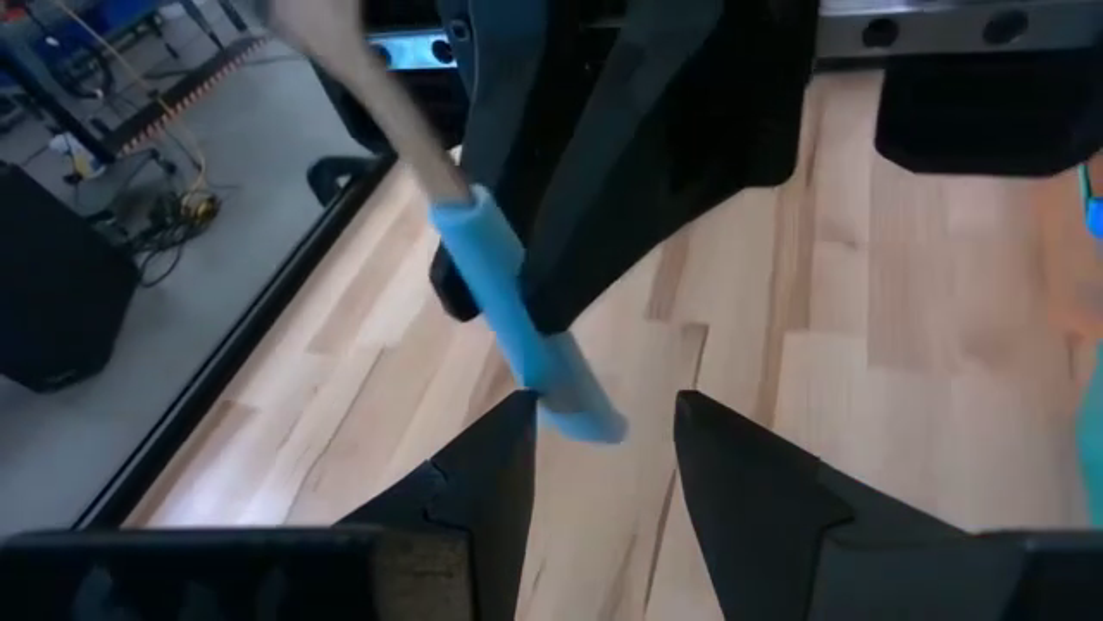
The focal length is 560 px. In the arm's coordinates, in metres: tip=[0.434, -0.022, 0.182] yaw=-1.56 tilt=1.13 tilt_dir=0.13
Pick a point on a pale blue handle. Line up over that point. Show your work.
Pale blue handle: pixel (516, 319)
Where the gripper would land: (608, 413)
Error right in the image ≈ -0.009 m
Error up in the image ≈ 0.000 m
Image right, in the arm's axes = (cos(yaw), sin(yaw)) = (cos(-1.56), sin(-1.56)) = (0.011, -1.000)
Image up, in the arm's axes = (-sin(yaw), cos(yaw)) = (1.000, 0.011)
Move = error right × image right + error up × image up = -0.009 × (0.011, -1.000) + 0.000 × (1.000, 0.011) = (0.000, 0.009) m
New position = tip + move = (0.434, -0.022) + (0.000, 0.009) = (0.434, -0.013) m
Length of the move = √(0.000² + 0.009²) = 0.009 m
Already lined up (within 0.02 m)? 0.009 < 0.02, so yes
